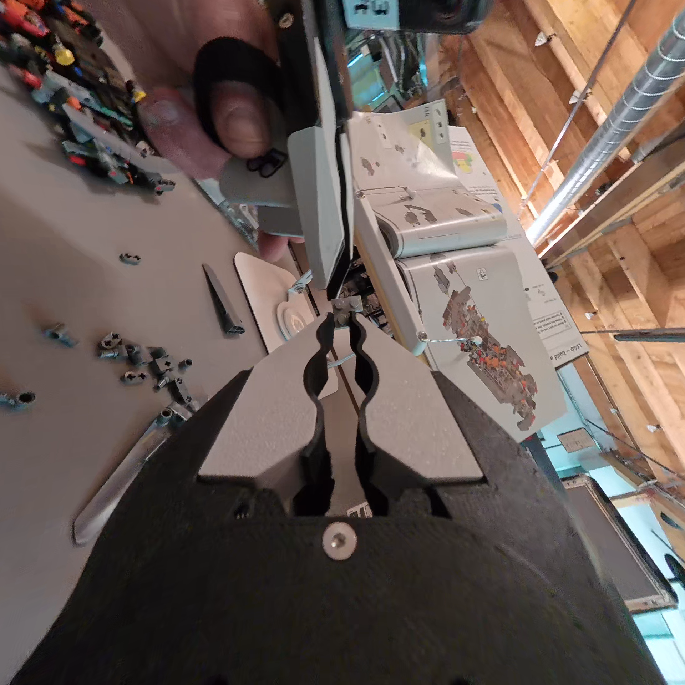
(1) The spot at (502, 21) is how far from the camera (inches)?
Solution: Approximately 158.1 inches.
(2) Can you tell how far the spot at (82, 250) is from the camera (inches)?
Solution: Approximately 8.2 inches.
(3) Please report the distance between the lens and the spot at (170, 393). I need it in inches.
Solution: Approximately 8.7 inches.
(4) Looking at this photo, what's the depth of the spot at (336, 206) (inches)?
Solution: Approximately 5.1 inches.
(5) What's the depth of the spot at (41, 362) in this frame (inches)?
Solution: Approximately 6.4 inches.
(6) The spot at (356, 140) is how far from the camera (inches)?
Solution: Approximately 15.6 inches.
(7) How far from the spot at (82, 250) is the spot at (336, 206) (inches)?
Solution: Approximately 8.0 inches.
